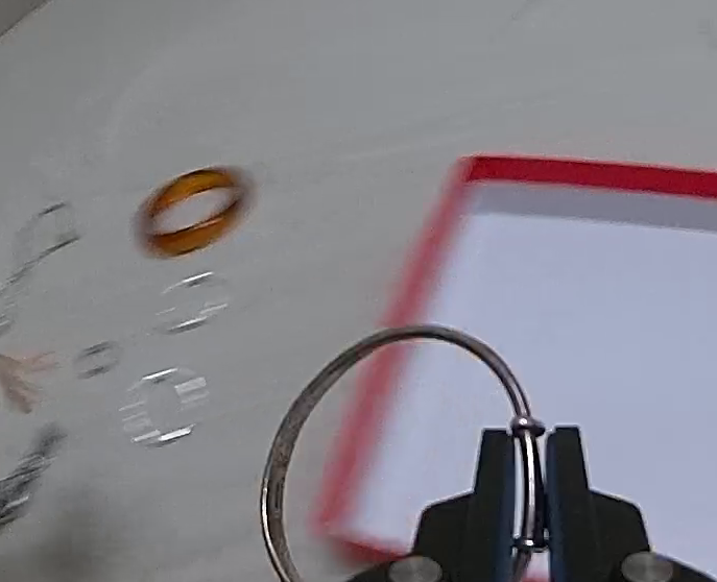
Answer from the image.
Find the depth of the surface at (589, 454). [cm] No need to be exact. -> about 24 centimeters
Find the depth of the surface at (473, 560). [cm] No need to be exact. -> about 8 centimeters
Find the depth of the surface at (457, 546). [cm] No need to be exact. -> about 9 centimeters
